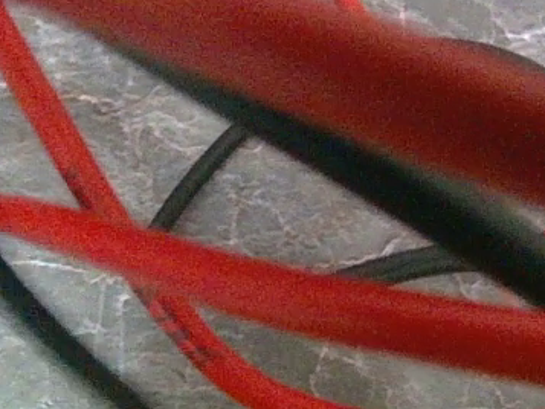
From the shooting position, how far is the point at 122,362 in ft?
0.307

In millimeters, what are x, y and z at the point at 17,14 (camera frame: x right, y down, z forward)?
(-40, -30, 96)

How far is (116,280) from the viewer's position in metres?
0.094

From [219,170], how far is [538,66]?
5.6 centimetres

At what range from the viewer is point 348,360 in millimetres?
96

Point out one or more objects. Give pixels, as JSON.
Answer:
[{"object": "black cable", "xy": [61, 331]}]

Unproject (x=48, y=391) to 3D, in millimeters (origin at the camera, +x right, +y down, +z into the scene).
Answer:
(-35, 29, 93)

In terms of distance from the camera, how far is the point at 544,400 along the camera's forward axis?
0.098 m

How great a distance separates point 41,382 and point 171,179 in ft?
0.124

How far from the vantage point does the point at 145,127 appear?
0.315 feet

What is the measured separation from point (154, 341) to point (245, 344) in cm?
1.4

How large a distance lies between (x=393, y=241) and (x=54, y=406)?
0.197 ft

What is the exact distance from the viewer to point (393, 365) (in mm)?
97

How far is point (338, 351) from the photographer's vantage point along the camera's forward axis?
96 millimetres

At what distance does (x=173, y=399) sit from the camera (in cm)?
9.4
